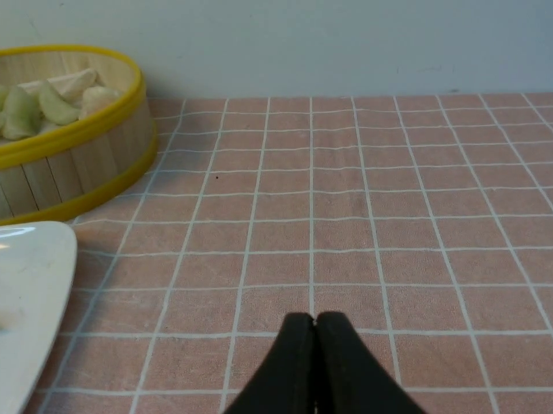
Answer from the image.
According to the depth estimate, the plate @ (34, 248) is 0.379 m from the camera.
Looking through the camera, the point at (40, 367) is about 0.283 m away.
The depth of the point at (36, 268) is 0.369 m.
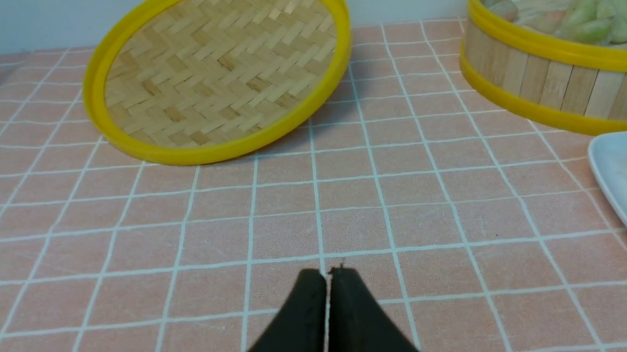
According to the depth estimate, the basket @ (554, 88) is 0.394 m from the camera.
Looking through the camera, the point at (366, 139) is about 0.414 m away.
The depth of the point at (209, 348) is 0.267 m.
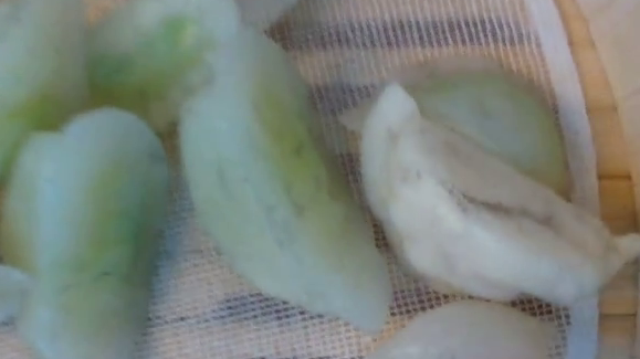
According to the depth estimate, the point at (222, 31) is 0.175 m from the camera.
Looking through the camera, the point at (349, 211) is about 0.188 m away.
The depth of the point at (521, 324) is 0.186 m.
